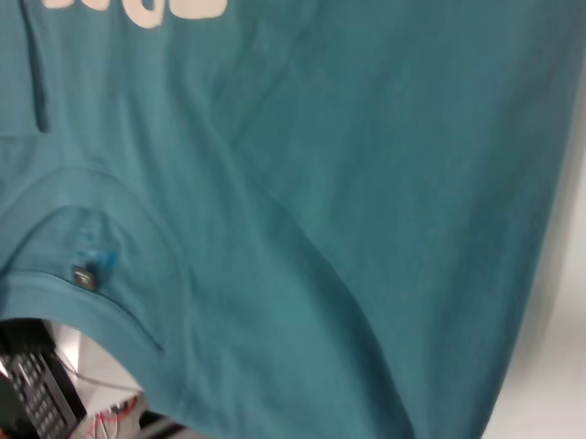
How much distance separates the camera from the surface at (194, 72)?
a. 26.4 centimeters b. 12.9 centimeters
a. 26.4 centimeters
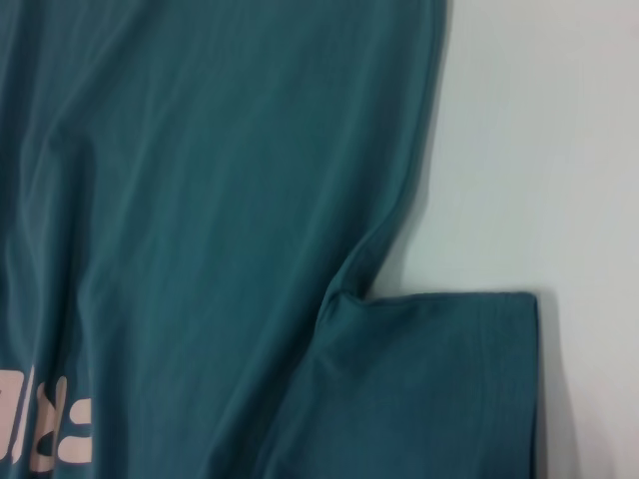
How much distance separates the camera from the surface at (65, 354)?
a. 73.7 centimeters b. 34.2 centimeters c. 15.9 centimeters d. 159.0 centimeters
b. 34.2 centimeters
